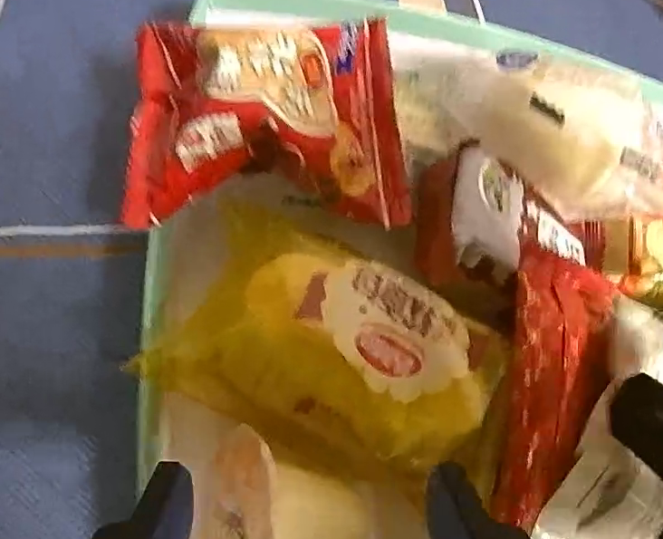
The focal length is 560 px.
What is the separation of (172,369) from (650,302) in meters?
0.18

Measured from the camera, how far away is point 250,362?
0.13m

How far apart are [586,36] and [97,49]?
10.45 inches

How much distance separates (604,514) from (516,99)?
12.3 cm

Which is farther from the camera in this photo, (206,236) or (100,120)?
(100,120)

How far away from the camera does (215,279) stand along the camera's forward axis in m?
0.16

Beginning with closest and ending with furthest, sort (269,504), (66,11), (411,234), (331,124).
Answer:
(269,504), (331,124), (411,234), (66,11)

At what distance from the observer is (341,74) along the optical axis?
0.17 meters

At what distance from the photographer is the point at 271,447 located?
0.434 ft

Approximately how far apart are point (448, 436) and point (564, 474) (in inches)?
1.69

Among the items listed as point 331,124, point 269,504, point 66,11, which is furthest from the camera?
point 66,11

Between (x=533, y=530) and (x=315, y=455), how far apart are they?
0.07 m

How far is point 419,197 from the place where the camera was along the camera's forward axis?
0.18m

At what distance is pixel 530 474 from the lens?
14.1 centimetres

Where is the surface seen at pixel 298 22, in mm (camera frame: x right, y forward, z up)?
(-12, 211, 101)

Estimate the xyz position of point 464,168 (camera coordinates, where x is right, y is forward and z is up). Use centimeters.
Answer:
(4.1, 16.9, 3.2)

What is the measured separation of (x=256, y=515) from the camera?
0.12 metres

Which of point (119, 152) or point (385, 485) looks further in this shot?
point (119, 152)

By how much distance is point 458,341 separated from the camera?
14.2 cm

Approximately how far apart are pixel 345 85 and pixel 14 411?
0.14 metres

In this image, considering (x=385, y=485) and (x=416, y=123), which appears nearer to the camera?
(x=385, y=485)

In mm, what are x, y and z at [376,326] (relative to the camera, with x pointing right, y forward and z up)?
(11, 136, -14)

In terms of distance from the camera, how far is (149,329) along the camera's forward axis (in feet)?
0.46
